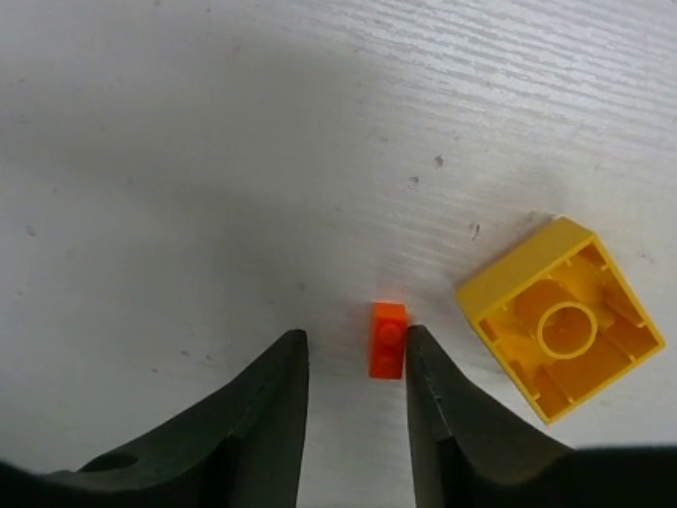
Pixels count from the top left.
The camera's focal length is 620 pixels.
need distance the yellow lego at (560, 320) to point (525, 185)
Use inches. 1.3 inches
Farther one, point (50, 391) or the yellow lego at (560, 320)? point (50, 391)
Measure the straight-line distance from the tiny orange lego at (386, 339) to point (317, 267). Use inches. 0.9 inches
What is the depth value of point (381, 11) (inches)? 5.2 inches
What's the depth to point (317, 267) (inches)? 5.8 inches
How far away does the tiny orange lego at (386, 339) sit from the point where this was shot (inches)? 5.7 inches
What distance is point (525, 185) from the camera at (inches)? 5.6 inches
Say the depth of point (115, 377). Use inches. 6.1 inches
